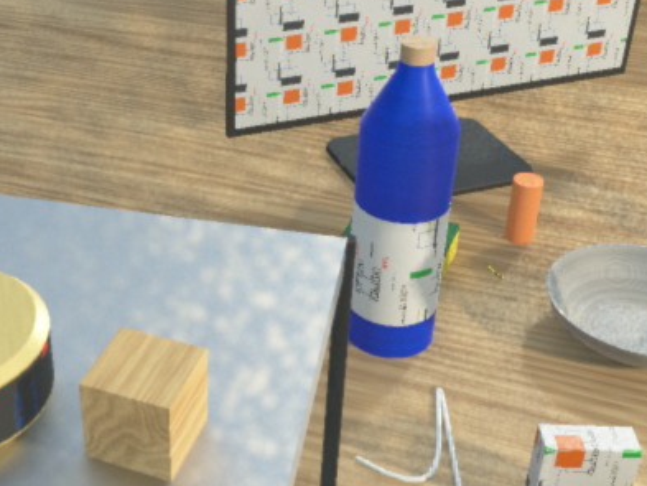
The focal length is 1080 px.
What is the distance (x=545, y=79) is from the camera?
1396 mm

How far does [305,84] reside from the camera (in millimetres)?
1255

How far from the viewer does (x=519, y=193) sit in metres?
1.217

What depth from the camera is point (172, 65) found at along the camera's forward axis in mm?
1615

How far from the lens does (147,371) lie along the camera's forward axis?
375 mm

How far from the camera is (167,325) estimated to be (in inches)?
17.80

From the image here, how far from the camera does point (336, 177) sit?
4.450 ft

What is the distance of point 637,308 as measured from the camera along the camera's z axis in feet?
3.787

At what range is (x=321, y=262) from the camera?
49.7 cm
